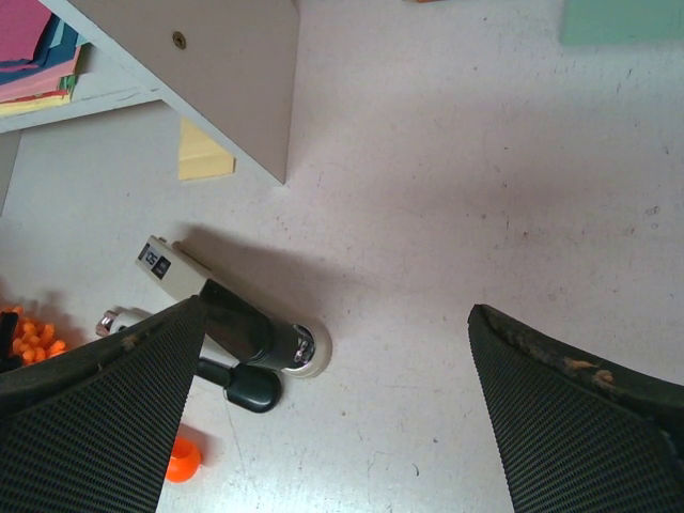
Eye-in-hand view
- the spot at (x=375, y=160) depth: 0.284 m
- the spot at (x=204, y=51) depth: 0.222 m
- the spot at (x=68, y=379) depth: 0.078 m
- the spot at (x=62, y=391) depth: 0.075 m
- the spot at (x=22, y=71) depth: 0.224 m
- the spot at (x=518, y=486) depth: 0.109 m
